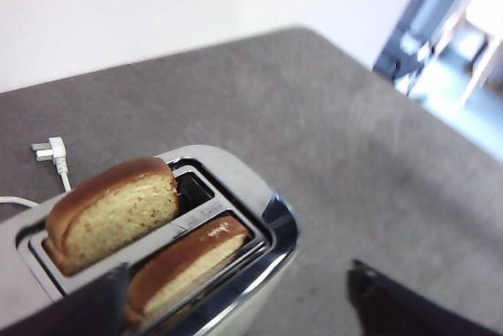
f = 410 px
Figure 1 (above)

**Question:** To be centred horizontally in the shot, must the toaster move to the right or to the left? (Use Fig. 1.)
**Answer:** Right.

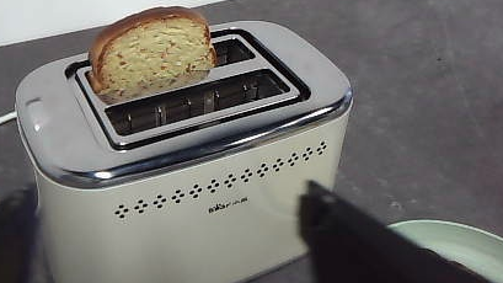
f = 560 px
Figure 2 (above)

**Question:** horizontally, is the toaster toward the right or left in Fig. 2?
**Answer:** Left.

